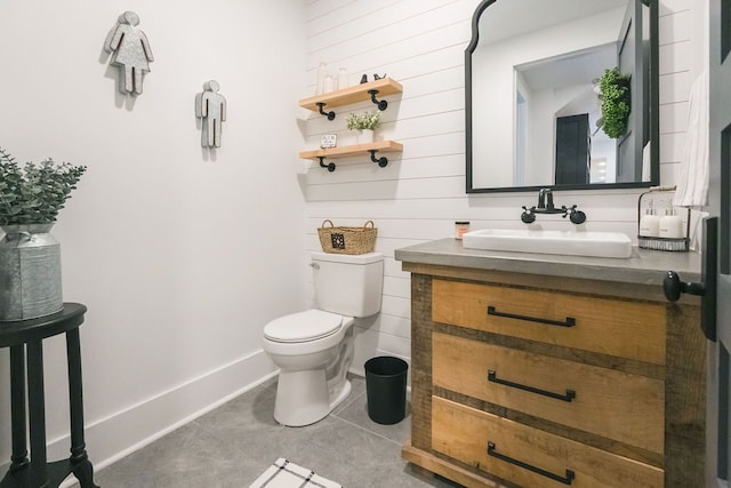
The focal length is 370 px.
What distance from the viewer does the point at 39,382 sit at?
3.78 ft

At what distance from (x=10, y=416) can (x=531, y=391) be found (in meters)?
1.92

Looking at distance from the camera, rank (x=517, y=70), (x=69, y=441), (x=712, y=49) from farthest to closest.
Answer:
(x=517, y=70) → (x=69, y=441) → (x=712, y=49)

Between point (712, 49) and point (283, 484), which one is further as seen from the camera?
point (283, 484)

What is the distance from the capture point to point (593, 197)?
5.51 feet

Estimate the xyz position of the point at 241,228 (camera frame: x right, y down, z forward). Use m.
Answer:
(-0.74, -0.10, 2.23)

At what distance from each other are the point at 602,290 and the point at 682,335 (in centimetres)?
22

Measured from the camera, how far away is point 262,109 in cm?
233

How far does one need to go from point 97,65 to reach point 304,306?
1.80m

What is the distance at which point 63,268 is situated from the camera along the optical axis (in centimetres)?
150

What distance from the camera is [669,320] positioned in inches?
41.3

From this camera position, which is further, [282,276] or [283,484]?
[282,276]

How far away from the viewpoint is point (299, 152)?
2607mm

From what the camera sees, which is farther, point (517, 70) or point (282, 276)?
point (282, 276)

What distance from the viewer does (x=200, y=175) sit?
6.54 ft

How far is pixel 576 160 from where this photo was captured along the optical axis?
170cm

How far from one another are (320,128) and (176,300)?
144 cm

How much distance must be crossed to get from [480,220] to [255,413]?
1.60 m

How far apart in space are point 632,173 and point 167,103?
2167 mm

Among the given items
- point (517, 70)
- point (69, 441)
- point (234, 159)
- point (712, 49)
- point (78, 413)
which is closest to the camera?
point (712, 49)

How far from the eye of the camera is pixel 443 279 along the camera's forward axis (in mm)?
1435

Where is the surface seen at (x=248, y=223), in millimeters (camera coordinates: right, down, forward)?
(-714, -125, 2268)

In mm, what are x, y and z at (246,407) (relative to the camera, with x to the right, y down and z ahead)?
(-669, 916, 2084)
